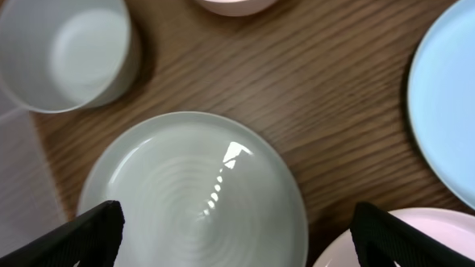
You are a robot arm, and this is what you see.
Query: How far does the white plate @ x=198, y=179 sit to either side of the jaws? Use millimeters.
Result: left by 30
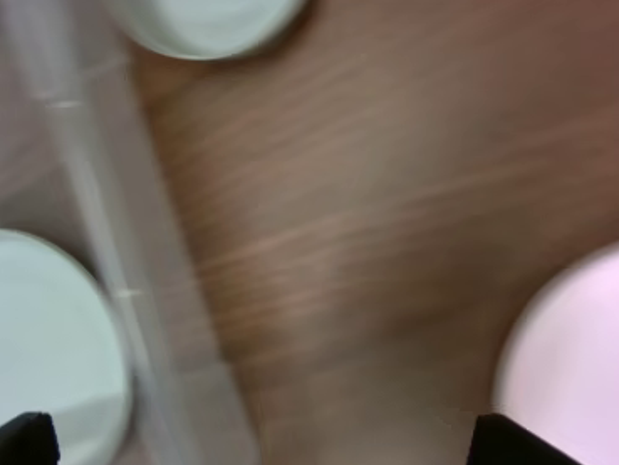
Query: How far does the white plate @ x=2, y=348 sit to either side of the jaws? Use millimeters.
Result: left by 174
